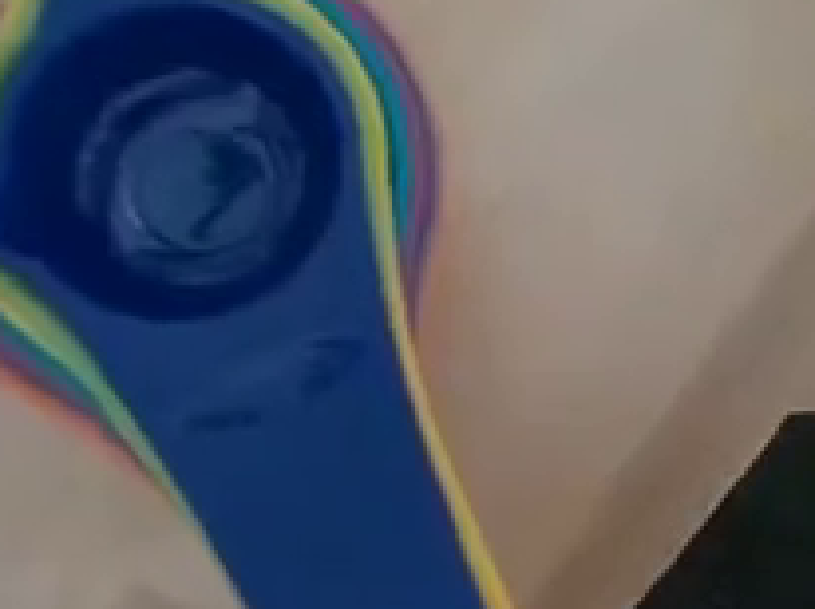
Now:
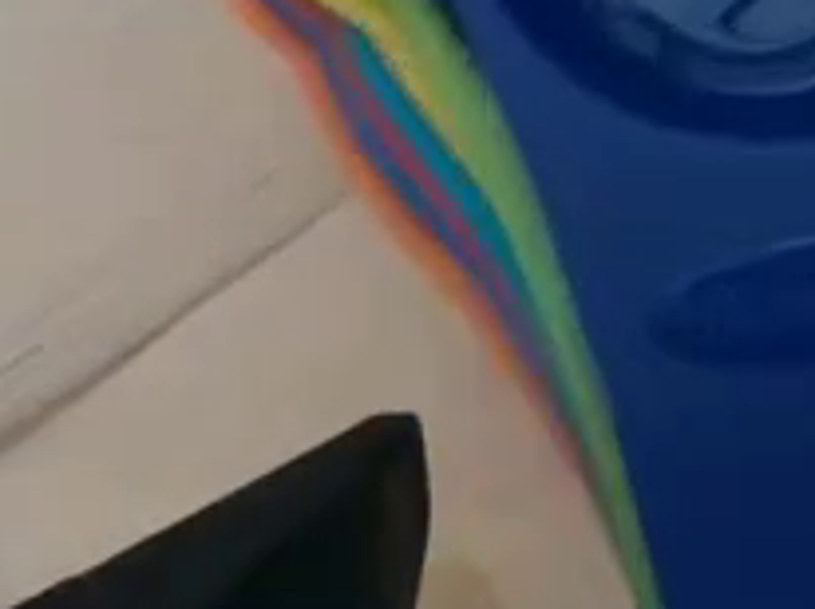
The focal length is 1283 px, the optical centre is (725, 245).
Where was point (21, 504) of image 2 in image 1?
out of view
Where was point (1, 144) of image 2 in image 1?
out of view
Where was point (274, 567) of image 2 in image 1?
on the gripper
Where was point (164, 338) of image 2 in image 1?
out of view
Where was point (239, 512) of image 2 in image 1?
on the gripper
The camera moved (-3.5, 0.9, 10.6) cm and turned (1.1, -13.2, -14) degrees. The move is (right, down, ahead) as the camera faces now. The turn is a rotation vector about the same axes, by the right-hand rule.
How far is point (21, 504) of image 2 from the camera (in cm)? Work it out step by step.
Match in image 1: out of view, so can't triangulate
Estimated depth ~ 16.7 cm
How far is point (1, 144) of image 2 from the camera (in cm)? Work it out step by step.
Match in image 1: out of view, so can't triangulate
Estimated depth ~ 17.3 cm
